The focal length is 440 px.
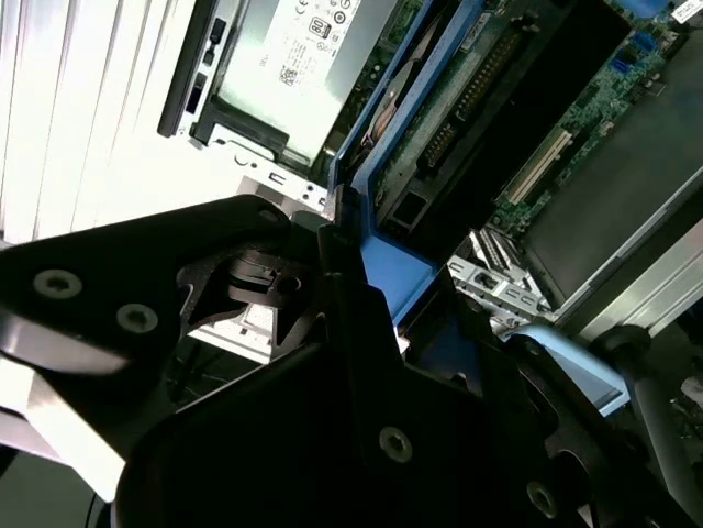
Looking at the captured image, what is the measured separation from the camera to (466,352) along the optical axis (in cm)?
10.7

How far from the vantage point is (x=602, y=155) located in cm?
41.8

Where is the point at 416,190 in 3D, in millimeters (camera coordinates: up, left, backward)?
(22, -21, -134)

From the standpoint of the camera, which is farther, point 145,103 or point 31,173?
point 31,173

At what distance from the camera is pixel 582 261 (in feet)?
1.187

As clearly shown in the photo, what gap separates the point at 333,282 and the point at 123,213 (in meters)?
0.495

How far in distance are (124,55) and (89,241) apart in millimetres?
429

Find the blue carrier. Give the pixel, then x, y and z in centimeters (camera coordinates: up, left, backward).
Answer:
(412, 282), at (-0.6, -2.0, -13.8)

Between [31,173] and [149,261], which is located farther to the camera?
[31,173]

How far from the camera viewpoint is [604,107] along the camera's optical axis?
0.414m

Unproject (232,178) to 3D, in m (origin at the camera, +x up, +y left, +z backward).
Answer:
(0.092, 0.131, -0.483)

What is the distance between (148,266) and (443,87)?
10.6 centimetres

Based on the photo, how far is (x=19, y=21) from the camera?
0.404 m

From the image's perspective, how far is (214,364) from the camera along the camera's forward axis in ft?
5.627

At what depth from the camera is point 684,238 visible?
50.9 centimetres

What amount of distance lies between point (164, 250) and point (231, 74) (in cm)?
22.7

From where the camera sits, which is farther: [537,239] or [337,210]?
[537,239]

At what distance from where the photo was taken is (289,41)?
264 mm
